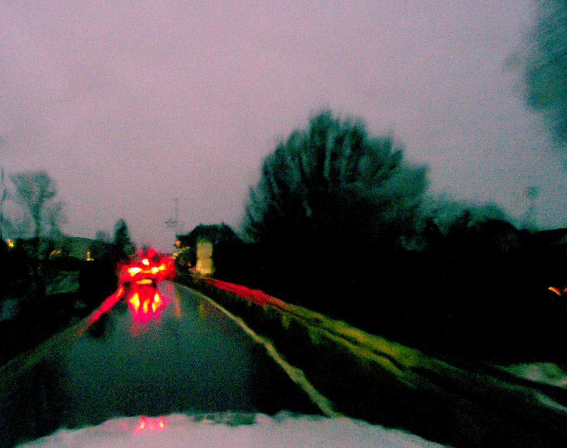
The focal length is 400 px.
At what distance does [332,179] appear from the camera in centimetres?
1612

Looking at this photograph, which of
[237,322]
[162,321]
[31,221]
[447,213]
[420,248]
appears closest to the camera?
[31,221]

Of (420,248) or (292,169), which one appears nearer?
(292,169)

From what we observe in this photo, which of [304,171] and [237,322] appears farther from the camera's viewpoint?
[304,171]

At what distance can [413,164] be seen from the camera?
14.3m

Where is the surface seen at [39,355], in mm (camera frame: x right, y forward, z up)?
(-3908, 5734, -2054)

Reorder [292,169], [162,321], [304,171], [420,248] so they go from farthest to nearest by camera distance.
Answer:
1. [162,321]
2. [420,248]
3. [304,171]
4. [292,169]

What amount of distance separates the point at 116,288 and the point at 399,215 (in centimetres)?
1467

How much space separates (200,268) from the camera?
2234 cm

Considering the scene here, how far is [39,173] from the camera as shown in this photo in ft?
29.9

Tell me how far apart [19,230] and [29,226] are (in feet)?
2.50

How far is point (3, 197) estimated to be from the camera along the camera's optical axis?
8.46 m

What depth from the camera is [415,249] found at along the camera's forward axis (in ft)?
69.9

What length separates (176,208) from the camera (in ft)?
135

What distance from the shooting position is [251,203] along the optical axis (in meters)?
15.4

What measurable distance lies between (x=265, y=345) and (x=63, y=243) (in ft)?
19.1

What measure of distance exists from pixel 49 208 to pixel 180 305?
33249 mm

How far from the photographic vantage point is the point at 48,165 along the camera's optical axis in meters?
9.10

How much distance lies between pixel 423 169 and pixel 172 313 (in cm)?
3264

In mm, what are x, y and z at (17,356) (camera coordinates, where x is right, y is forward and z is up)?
(-4076, 5412, -1985)

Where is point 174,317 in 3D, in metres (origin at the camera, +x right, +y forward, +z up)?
(-11.65, 40.31, -9.67)

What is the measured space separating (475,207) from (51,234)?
20.5 meters

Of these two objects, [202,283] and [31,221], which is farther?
[202,283]
